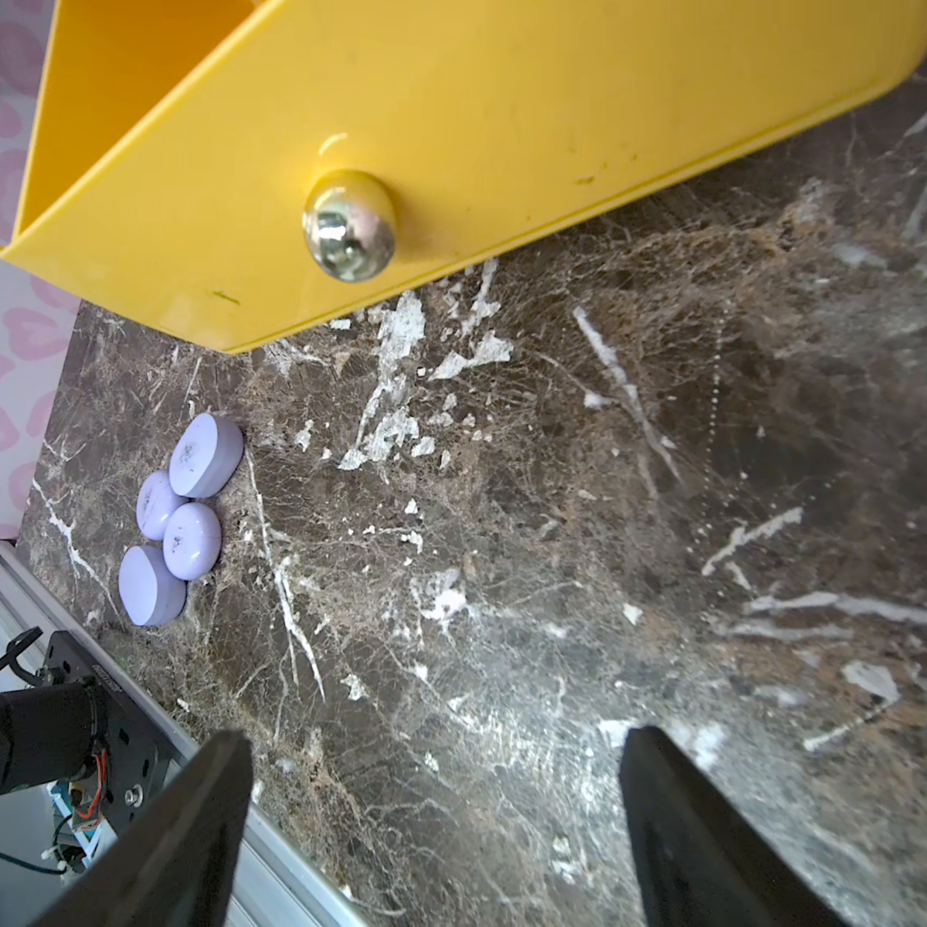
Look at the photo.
Input: Left or right of the gripper: the yellow drawer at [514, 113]?
Output: right
Input: Compute the distance along the gripper's forward axis from the finger tips to the yellow drawer. (in mm)
Output: approx. 60 mm
Input: wrist cam says up or down from the gripper's centerline for the yellow drawer?
Output: up
